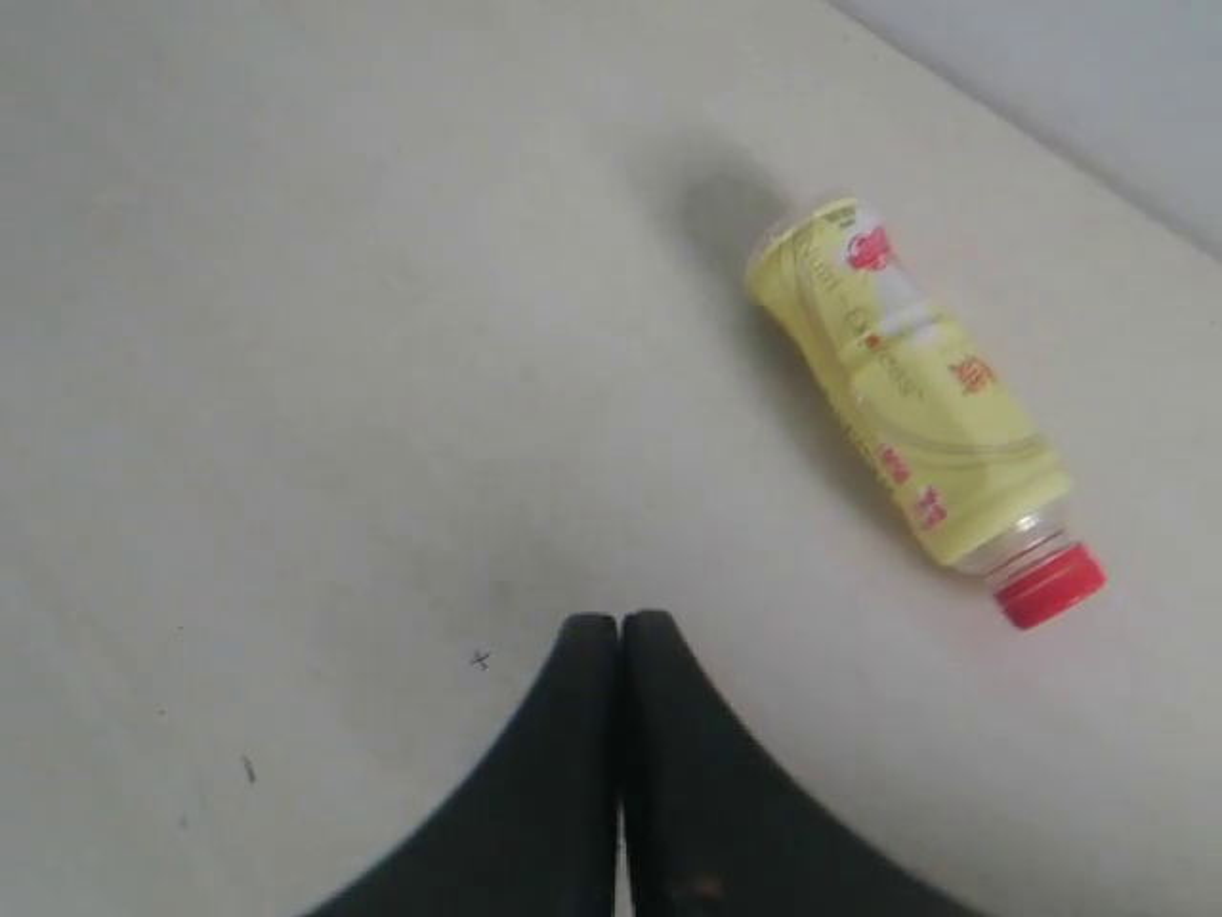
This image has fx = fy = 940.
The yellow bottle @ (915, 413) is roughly 6.5cm across.
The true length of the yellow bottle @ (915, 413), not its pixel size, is 19.7cm.
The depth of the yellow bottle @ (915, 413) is 39.3cm.
